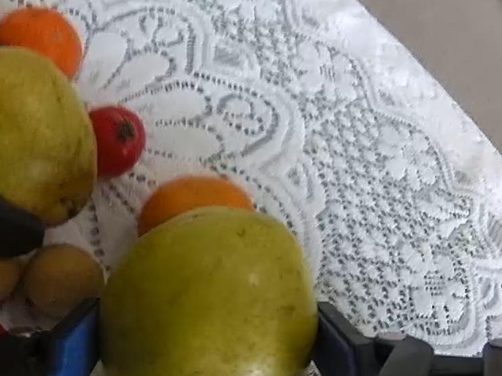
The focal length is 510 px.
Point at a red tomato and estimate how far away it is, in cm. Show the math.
Location: (119, 132)
Opposite edges: (114, 107), (124, 172)
Size in pixels = sqrt((124 - 114)^2 + (172 - 107)^2) = 66 px
Real size ≈ 2.7 cm
Distance = focal length * real size / size in pixels = 510 * 2.7 / 66 = 20.9 cm
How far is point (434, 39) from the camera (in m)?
0.425
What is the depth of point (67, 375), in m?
0.100
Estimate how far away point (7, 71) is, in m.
0.146
